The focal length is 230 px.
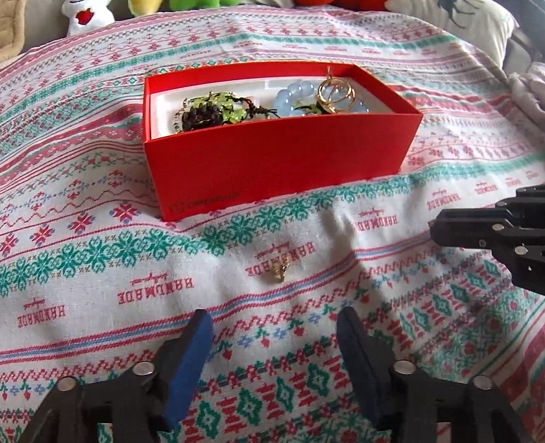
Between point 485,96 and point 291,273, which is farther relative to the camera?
point 485,96

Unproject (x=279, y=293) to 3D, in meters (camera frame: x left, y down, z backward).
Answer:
(-0.004, 0.037, -0.138)

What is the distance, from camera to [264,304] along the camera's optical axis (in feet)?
0.434

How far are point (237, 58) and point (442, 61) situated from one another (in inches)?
15.81

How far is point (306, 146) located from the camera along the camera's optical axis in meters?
0.152

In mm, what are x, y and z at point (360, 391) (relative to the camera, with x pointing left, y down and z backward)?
(-29, 55, -73)

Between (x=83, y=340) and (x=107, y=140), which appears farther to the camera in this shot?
(x=107, y=140)

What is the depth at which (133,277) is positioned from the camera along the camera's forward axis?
125 mm

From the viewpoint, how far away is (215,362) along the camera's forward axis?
0.351 ft

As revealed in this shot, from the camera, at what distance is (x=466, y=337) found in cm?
11.6

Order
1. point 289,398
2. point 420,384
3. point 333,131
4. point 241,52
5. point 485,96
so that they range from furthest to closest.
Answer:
point 485,96 → point 241,52 → point 333,131 → point 289,398 → point 420,384

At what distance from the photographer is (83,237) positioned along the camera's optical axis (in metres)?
0.126

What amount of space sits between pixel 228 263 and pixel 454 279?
0.143 metres

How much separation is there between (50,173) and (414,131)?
27.3 centimetres

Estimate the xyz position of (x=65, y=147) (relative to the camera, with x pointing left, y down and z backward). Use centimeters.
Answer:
(17.1, -6.4, -17.4)

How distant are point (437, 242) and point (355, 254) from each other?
63 millimetres

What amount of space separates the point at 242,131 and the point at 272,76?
103 mm

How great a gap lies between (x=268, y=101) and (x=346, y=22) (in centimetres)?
41.0

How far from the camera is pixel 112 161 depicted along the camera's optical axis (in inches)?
6.61

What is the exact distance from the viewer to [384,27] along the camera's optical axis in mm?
409

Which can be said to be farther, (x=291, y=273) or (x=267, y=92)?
(x=267, y=92)

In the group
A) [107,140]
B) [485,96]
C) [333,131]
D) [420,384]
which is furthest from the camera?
[485,96]

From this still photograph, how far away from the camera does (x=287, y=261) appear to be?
149 mm
